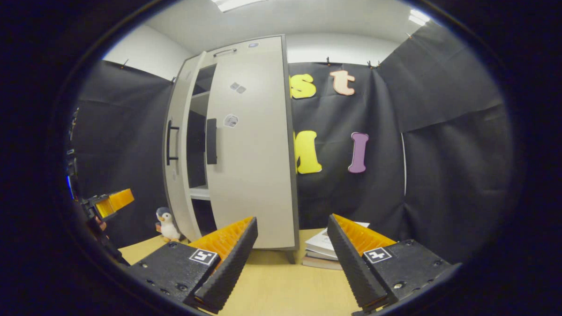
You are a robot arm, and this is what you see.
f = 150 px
Estimate the camera's range to the spot at (291, 106).
[a] 152.1cm
[b] 43.3cm
[c] 23.1cm
[d] 81.2cm
b
Estimate the camera's range to the spot at (278, 184).
[a] 41.7cm
[b] 88.7cm
[c] 19.6cm
a
Estimate the camera's range to the spot at (221, 101).
[a] 93.6cm
[b] 43.7cm
b
Estimate the camera's range to the spot at (299, 168).
[a] 89.0cm
[b] 195.5cm
a
Estimate the camera's range to the spot at (330, 105).
[a] 55.2cm
[b] 88.3cm
[c] 34.5cm
b
Estimate the camera's range to the spot at (273, 195).
[a] 41.8cm
[b] 27.1cm
a
